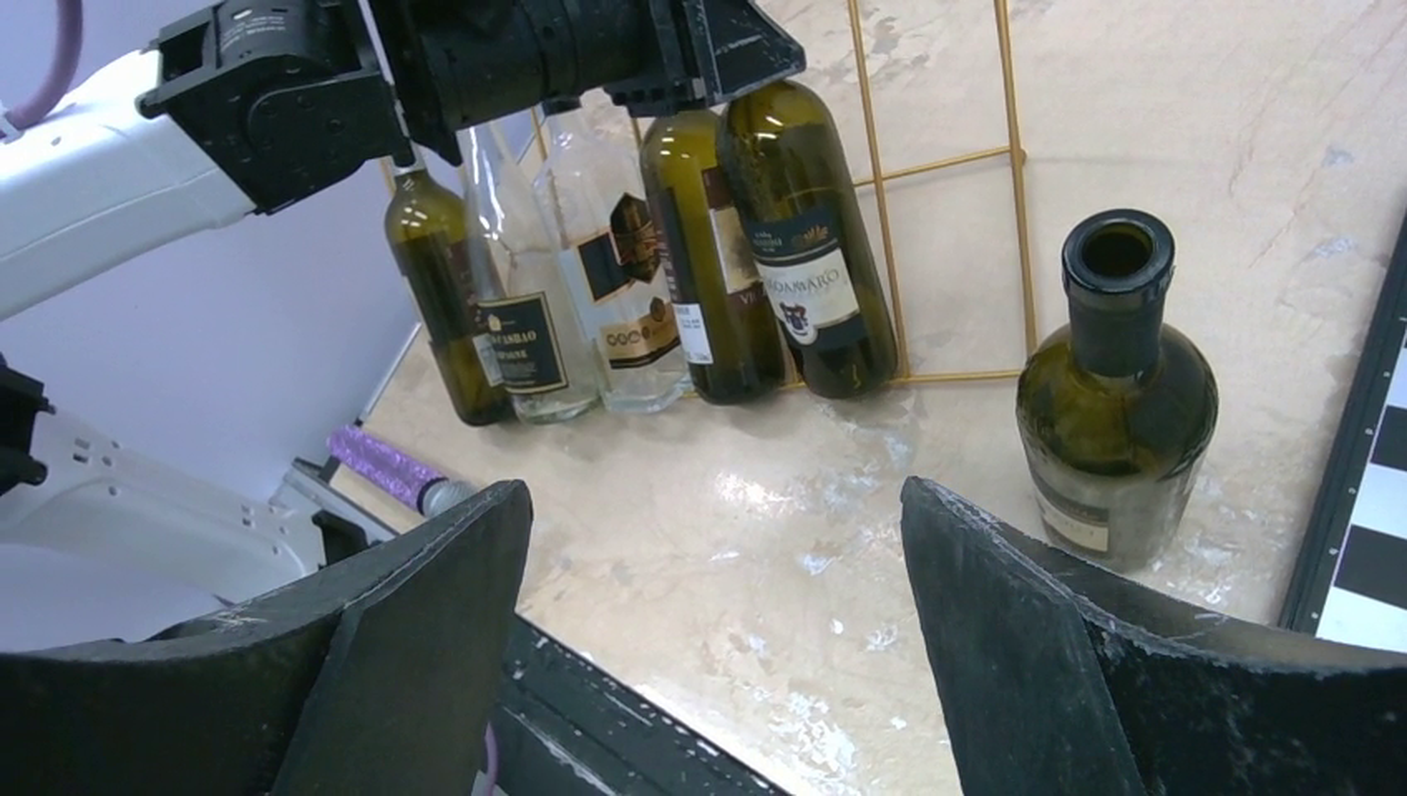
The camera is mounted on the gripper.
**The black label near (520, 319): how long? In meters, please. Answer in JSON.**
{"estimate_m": 0.08}

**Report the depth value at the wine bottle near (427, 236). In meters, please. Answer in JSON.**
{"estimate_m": 0.59}

